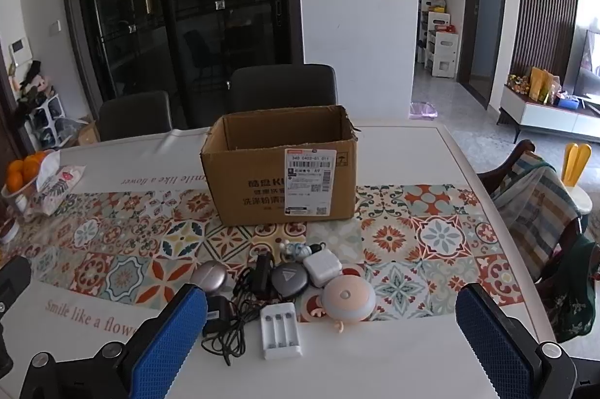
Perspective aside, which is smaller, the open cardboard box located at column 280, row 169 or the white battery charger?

white battery charger

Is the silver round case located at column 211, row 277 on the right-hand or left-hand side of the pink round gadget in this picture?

left

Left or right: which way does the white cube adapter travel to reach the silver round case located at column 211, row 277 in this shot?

left

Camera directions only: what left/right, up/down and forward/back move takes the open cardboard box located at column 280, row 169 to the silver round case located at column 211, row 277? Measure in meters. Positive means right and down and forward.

[-0.097, 0.158, -0.043]

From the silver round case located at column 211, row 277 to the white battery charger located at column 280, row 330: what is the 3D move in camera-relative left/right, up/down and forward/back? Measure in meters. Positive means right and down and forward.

[0.106, 0.058, -0.038]

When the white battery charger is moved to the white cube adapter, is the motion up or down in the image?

up

